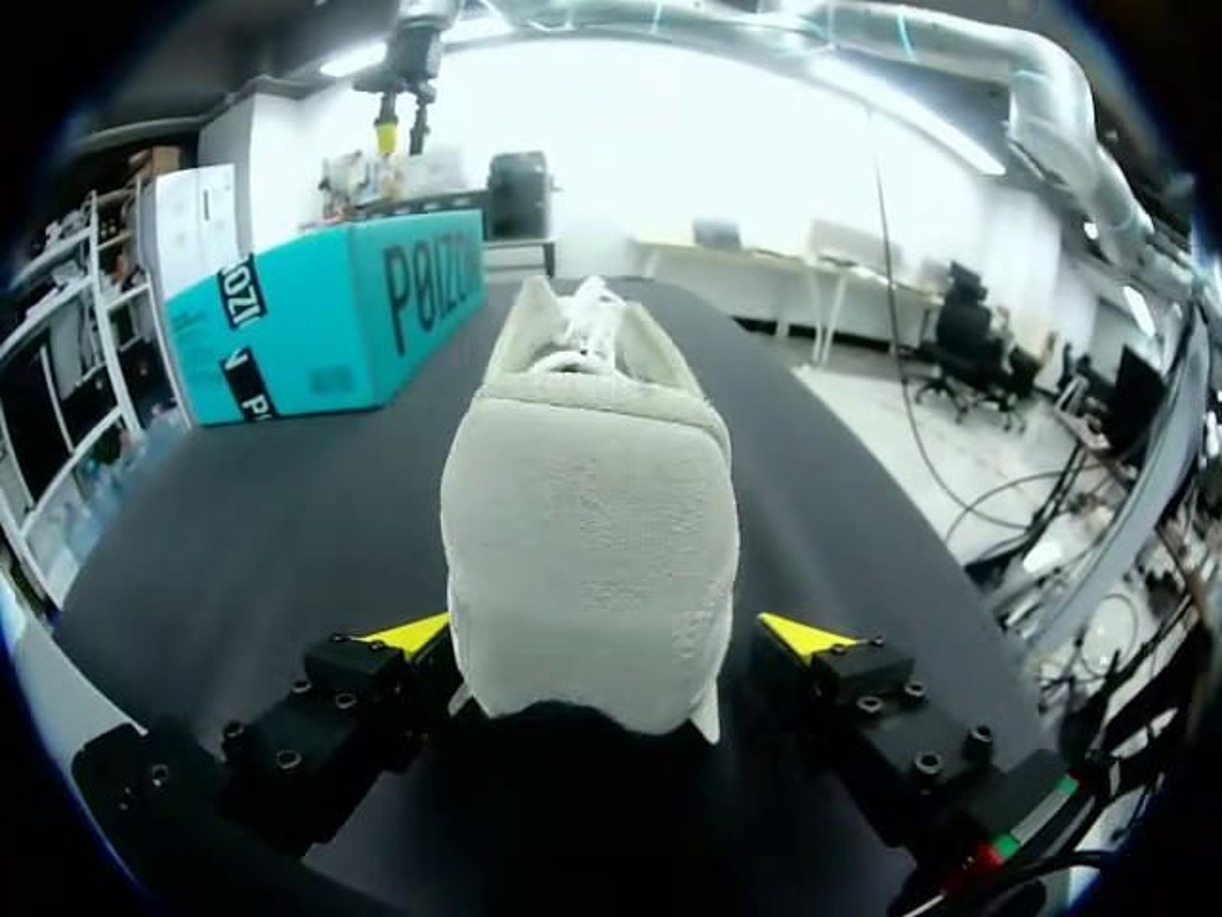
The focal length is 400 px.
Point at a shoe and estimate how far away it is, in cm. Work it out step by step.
Position in the image: (589, 505)
Edge pixels: (442, 487), (738, 520)
Size in pixels = √((738 - 442)² + (520 - 487)²) = 298 px
True size ≈ 4.7 cm
Distance from the camera = focal length × true size / size in pixels = 400 × 4.7 / 298 = 6.3 cm
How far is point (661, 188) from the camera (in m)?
2.383
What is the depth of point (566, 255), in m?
2.628
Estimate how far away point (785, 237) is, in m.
2.618
